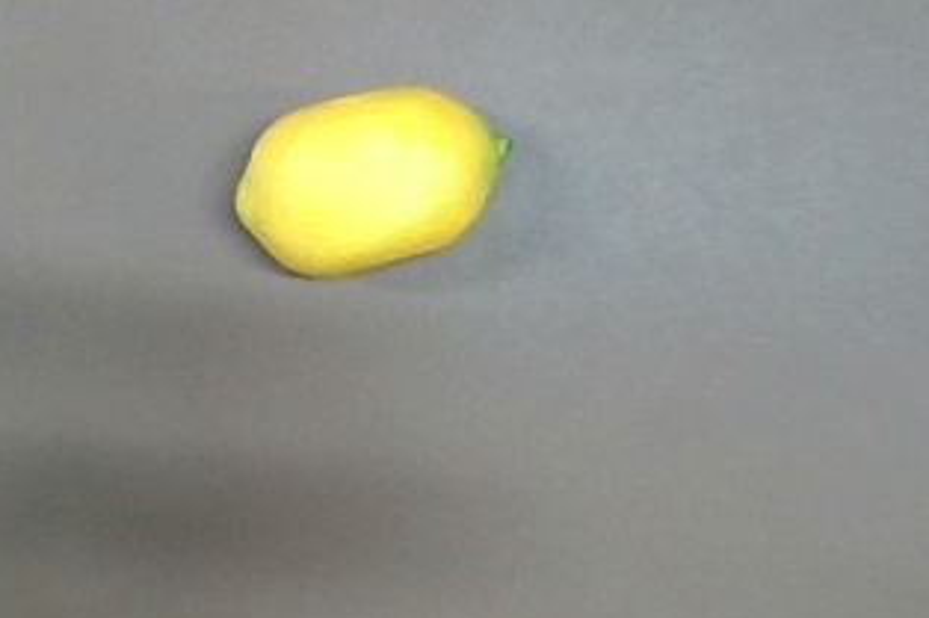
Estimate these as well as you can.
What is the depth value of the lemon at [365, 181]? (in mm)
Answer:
358 mm
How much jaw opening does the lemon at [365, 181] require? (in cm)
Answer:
5.5 cm
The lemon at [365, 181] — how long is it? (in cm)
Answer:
9.1 cm
